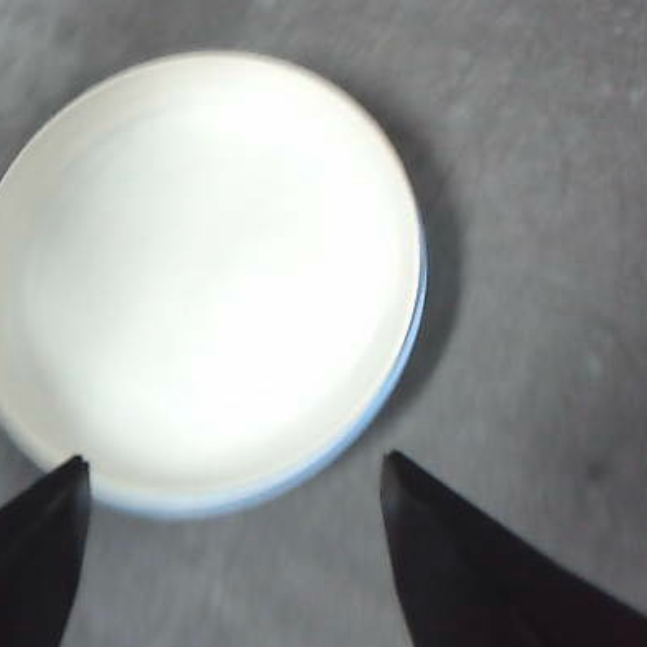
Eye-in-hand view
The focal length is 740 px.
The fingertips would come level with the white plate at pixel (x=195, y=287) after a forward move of 21.7 centimeters.
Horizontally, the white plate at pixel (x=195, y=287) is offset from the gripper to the left.
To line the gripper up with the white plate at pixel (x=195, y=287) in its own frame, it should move 1.8 centimeters left and 4.6 centimeters down.
